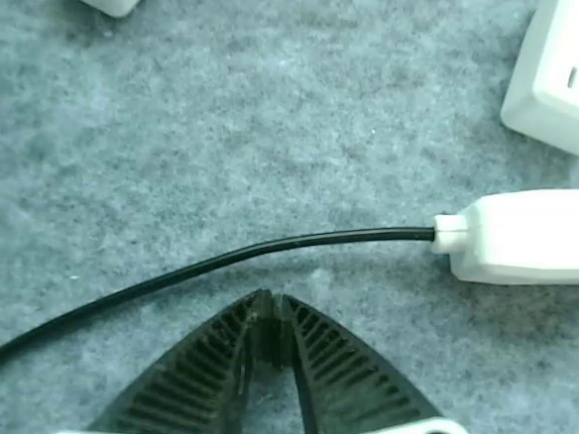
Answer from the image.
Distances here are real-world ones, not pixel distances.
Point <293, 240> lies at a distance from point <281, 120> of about 1.5 inches.
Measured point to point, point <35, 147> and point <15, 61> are 1.1 inches apart.
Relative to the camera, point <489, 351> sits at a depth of 4.8 inches.
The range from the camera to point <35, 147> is 5.1 inches.
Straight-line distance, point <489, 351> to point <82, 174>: 4.9 inches.
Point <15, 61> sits 5.3 inches from the camera.
